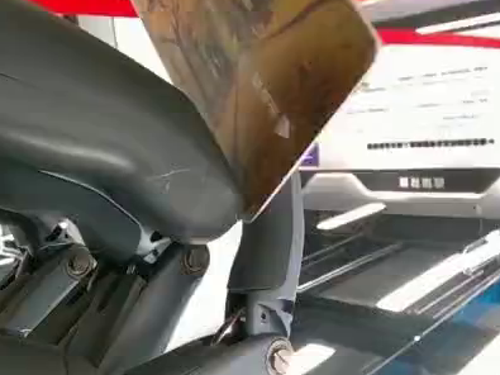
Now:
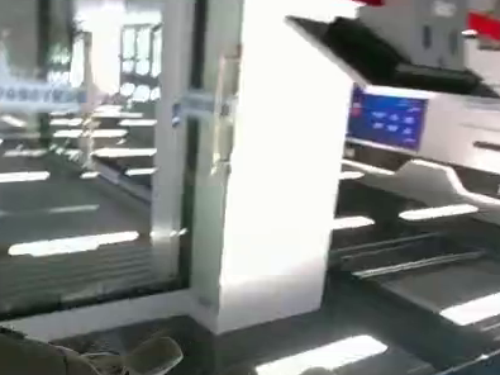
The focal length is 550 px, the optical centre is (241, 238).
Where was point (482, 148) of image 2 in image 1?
[376, 149]
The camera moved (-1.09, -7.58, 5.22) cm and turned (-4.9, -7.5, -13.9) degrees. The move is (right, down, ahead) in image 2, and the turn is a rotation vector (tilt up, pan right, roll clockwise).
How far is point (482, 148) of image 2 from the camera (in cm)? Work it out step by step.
In image 1: (376, 149)
Lens distortion: small
With the camera's turn undone = (376, 149) rotated by (4.9, 7.5, 13.9) degrees = (482, 142)
Disparity in y = 142 - 148 = -6 px, too small to triangulate
Depth by eye ≈ 680.5 cm
